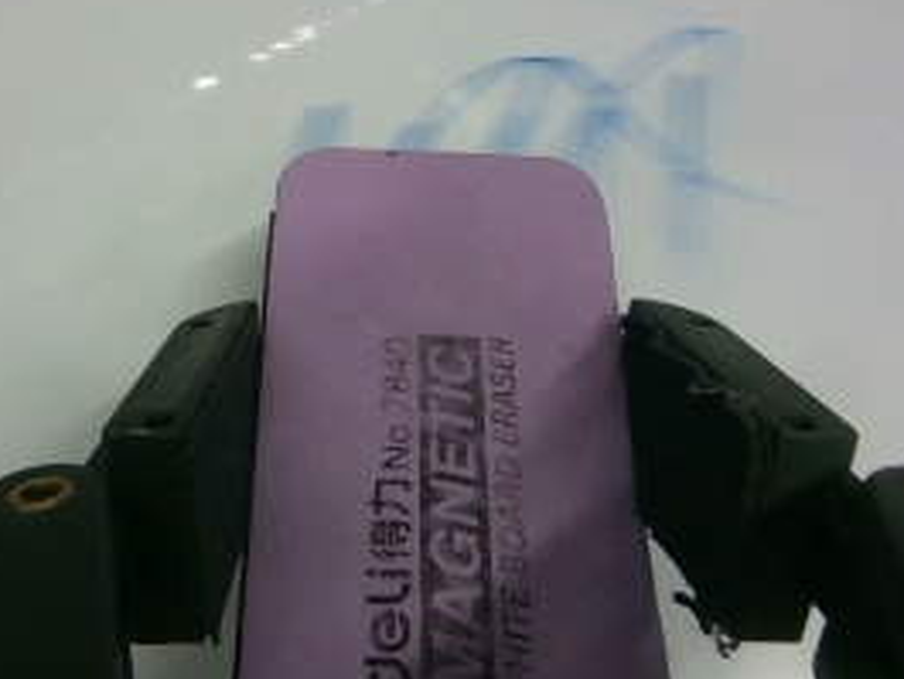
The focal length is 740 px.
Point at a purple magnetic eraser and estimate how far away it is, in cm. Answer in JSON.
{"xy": [448, 615], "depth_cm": 7.6}
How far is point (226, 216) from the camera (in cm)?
14.4
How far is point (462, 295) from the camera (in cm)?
9.4
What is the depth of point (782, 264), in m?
0.14
